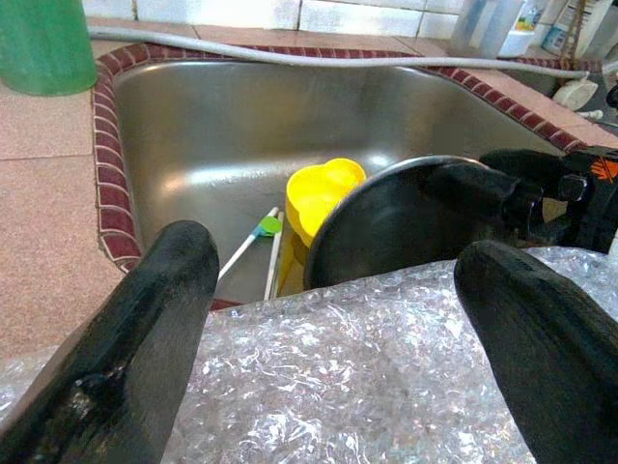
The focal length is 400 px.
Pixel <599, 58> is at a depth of 64.8 cm.
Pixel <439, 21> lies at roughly 56.4 cm from the camera.
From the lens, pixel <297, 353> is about 13.5 cm away.
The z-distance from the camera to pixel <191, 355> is 8.6 cm.
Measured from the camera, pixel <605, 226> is 19.9 cm away.
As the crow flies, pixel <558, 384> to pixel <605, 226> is 17.6 cm.
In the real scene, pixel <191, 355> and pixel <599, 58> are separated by 82.7 cm, point to point.
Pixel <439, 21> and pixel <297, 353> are 58.7 cm apart.
